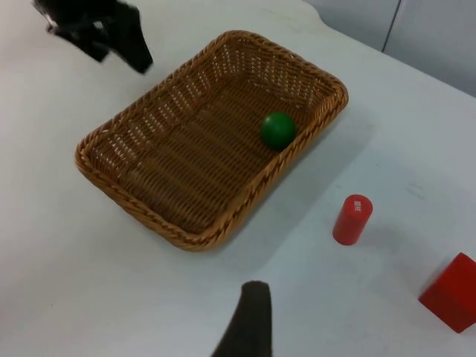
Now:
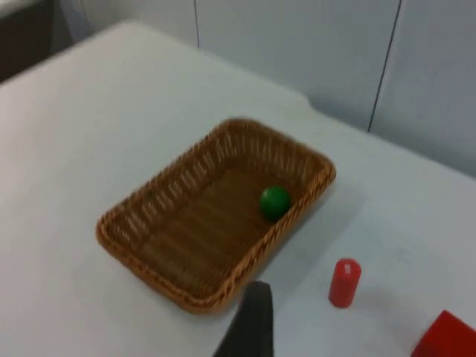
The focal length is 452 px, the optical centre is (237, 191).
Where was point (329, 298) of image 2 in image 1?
[334, 235]
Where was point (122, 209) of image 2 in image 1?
[105, 132]
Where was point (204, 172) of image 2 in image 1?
[199, 92]
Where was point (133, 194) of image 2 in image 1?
[117, 116]
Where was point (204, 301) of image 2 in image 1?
[199, 238]
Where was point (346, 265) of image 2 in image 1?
[357, 201]
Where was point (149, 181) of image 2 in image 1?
[136, 102]
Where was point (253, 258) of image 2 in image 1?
[253, 192]
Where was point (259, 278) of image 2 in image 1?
[258, 211]
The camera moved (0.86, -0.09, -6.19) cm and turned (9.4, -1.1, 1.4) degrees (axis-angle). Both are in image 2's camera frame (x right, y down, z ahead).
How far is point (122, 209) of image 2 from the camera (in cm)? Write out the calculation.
In image 1: (105, 132)
Lens distortion: small
With the camera's turn undone = (105, 132) rotated by (-9.4, 1.1, -1.4) degrees = (115, 210)
Parallax in x = 115 - 122 = -7 px, too small to triangulate
Depth by eye ≈ 57.4 cm
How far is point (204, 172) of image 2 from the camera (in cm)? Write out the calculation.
In image 1: (199, 92)
Lens distortion: small
With the camera's turn undone = (199, 92) rotated by (-9.4, 1.1, -1.4) degrees = (207, 169)
Parallax in x = 207 - 204 = 3 px, too small to triangulate
Depth by eye ≈ 67.5 cm
